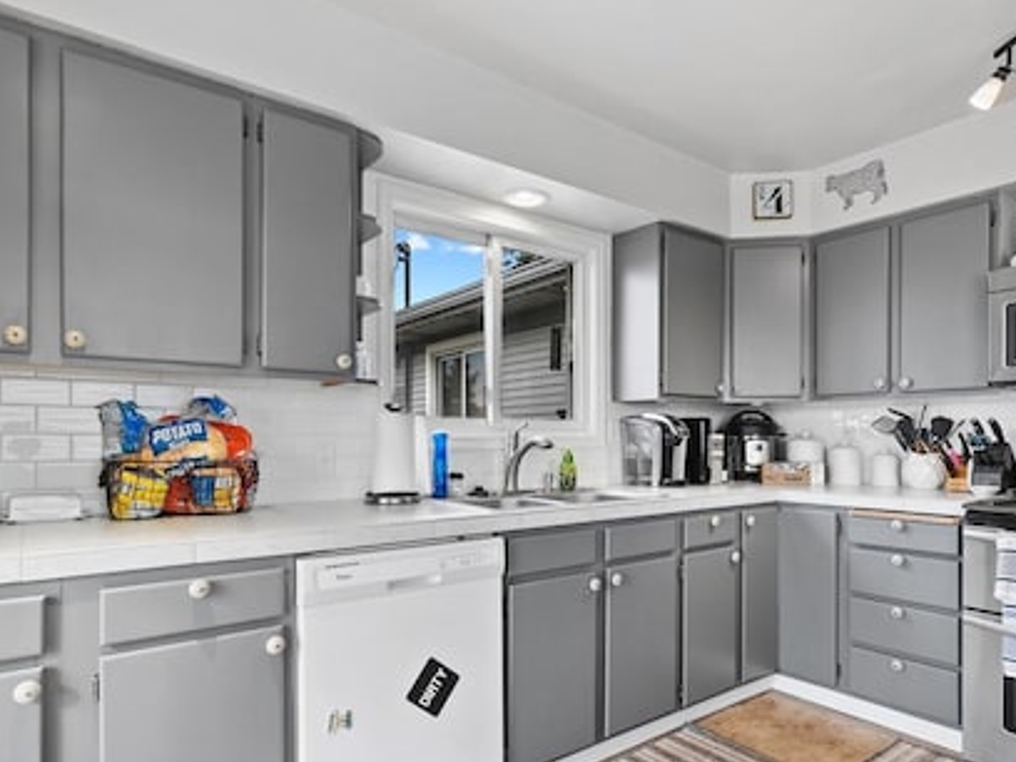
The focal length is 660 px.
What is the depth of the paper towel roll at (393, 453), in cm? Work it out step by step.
Endpoints: (388, 406), (387, 499)
Physical size ≈ 33.1 cm
Size in the image = √((388 - 387)² + (499 - 406)²) = 93 px
Depth = focal length · physical size / size in the image = 660 · 33.1 / 93 = 234.9 cm
